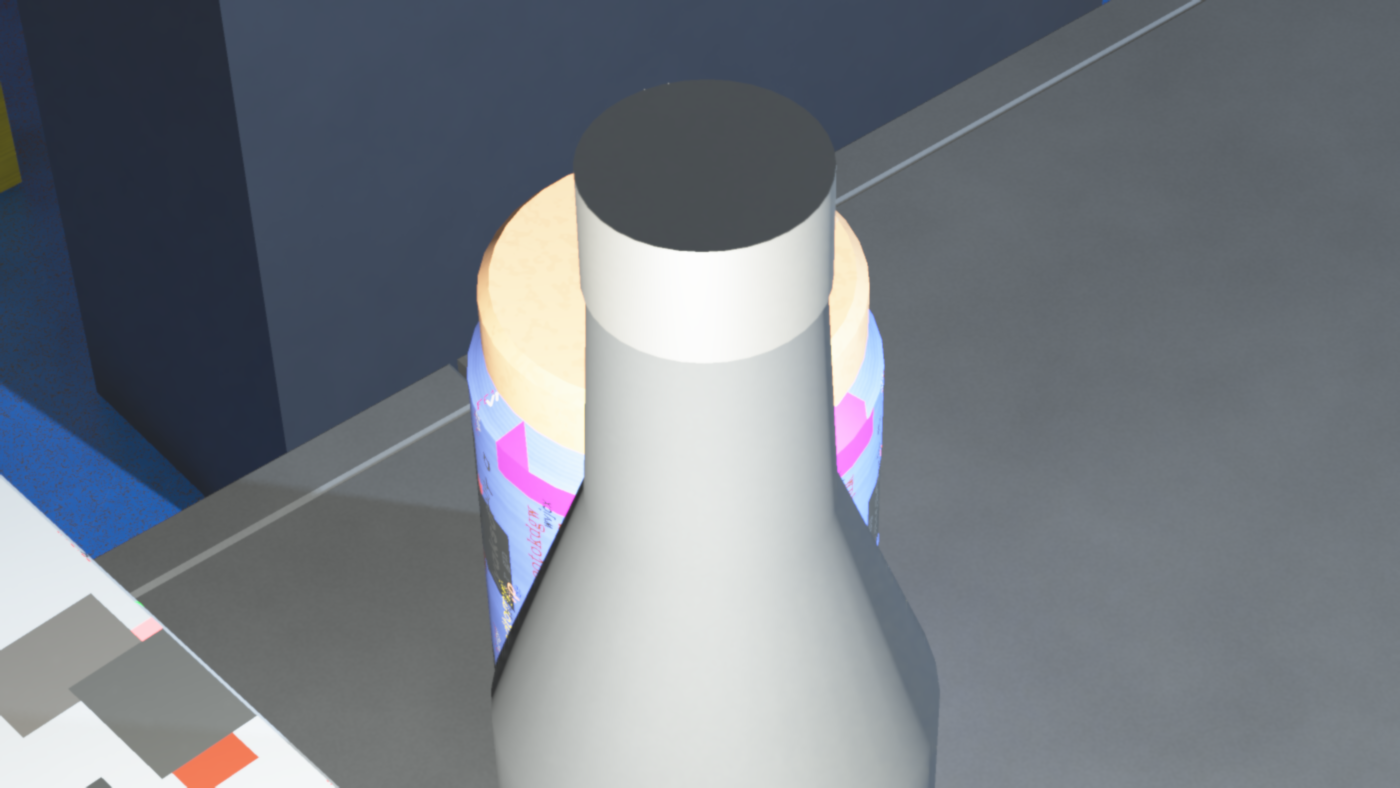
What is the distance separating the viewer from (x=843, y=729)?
421 millimetres

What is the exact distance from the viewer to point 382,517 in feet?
2.154

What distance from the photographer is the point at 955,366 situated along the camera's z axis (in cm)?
68.4

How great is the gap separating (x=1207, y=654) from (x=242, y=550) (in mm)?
187

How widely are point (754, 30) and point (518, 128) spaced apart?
0.224 m

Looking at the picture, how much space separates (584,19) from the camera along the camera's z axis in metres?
2.346

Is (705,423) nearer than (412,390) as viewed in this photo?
Yes

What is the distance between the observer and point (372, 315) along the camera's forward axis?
2.368 m

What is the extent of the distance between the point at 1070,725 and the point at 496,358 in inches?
5.59

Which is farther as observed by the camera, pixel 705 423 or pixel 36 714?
pixel 36 714

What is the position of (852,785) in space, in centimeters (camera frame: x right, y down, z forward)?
(1.9, 5.0, 42.5)

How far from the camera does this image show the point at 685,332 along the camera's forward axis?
0.377 metres

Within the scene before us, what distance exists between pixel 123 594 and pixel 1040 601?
0.190 meters

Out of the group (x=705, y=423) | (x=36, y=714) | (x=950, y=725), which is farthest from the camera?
(x=950, y=725)

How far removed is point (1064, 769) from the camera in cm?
60.9

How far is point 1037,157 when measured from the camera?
0.729 meters

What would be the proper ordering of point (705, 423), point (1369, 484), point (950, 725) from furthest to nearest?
point (1369, 484) > point (950, 725) > point (705, 423)

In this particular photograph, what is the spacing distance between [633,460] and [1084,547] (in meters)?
0.266

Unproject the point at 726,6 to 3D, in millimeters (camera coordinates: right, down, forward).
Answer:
(19, -285, 2446)

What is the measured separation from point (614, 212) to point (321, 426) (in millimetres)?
2042

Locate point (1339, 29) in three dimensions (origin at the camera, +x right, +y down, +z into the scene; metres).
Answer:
(0.146, -0.083, 0.759)

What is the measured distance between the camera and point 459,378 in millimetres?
684

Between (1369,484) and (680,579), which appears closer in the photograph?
(680,579)
